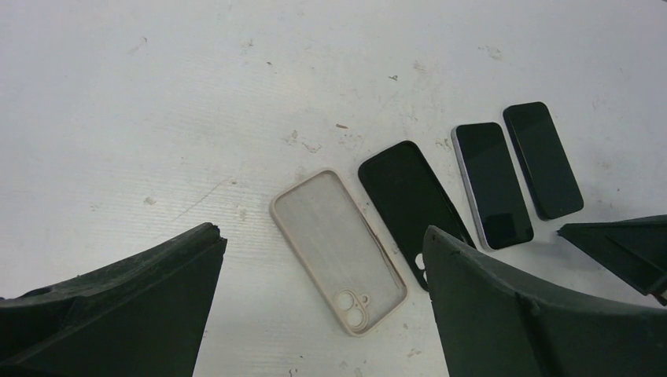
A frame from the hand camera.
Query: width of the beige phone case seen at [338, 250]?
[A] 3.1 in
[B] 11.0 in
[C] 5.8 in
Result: [A] 3.1 in
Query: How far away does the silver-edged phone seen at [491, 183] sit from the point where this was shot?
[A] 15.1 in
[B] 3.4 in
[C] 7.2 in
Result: [A] 15.1 in
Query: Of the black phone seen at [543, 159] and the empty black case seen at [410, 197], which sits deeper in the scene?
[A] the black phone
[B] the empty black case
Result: [A] the black phone
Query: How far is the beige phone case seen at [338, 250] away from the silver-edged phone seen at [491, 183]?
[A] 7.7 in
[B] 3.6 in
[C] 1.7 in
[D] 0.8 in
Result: [A] 7.7 in
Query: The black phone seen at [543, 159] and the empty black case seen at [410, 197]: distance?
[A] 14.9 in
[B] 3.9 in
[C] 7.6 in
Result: [C] 7.6 in
